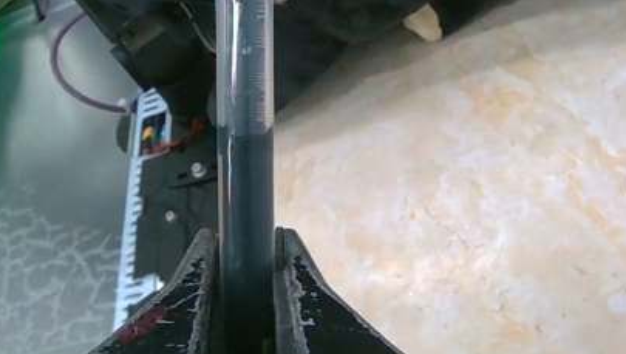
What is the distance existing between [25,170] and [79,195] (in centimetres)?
9.7

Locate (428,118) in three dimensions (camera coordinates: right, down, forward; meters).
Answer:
(0.097, -0.050, 0.572)

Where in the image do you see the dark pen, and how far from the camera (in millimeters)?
[244, 85], 112 millimeters

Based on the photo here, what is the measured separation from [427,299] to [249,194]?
39.5 centimetres

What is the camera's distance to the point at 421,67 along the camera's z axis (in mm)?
603

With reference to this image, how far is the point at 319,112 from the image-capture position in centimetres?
61.8

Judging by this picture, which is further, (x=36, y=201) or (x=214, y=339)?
(x=36, y=201)

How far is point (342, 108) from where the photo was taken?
0.61m

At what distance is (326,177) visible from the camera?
576 mm

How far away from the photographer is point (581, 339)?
0.44 m

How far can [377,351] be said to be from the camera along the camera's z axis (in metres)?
0.09

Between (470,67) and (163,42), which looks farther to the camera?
(470,67)

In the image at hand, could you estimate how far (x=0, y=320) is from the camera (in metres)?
0.61

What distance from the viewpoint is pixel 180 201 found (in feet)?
2.00

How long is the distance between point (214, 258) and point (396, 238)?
1.349 ft

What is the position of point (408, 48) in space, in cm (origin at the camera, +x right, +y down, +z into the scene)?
(8.8, -11.9, 62.1)

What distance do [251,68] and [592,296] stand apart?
40.1 cm

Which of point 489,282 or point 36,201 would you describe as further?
point 36,201
